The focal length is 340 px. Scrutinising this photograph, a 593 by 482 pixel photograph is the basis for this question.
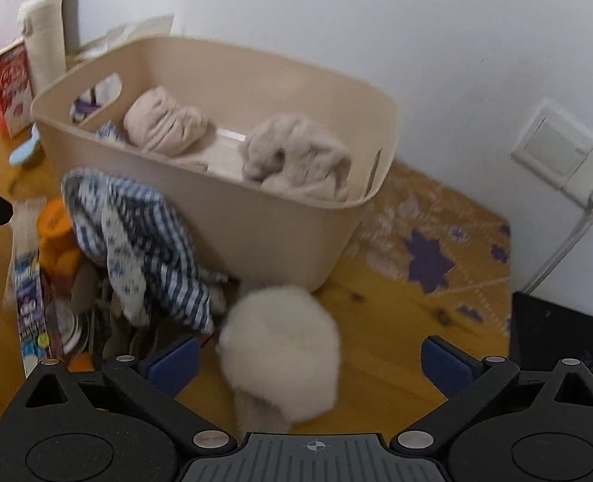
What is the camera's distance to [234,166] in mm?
329

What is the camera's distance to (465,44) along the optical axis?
29.3 centimetres

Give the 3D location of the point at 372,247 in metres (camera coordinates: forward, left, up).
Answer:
(0.320, -0.072, -0.006)

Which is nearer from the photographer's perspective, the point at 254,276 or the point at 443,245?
the point at 254,276

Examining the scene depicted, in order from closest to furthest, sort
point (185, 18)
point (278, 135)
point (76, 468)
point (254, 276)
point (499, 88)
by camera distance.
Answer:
point (76, 468) < point (278, 135) < point (254, 276) < point (499, 88) < point (185, 18)

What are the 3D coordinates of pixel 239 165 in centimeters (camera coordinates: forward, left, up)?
(33.1, 5.6, 7.5)

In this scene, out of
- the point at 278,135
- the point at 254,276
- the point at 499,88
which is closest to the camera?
the point at 278,135

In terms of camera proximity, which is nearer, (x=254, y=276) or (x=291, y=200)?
(x=291, y=200)

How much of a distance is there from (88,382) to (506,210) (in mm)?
470

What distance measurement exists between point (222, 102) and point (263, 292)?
9.57 inches

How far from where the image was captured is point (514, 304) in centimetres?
37.9

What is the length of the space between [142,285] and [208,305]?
55 mm

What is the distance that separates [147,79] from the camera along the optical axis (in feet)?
1.102

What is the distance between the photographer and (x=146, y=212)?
0.184 m

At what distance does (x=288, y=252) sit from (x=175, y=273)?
7.1 cm

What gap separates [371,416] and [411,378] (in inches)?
1.86

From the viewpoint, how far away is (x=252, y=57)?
1.024ft

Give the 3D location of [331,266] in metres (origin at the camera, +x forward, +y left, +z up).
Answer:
(0.241, -0.025, -0.018)

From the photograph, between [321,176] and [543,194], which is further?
[543,194]

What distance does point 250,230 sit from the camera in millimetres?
204

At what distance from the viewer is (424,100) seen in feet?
1.181

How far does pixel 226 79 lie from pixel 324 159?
196 millimetres

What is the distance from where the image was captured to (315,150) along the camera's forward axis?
21.0 cm
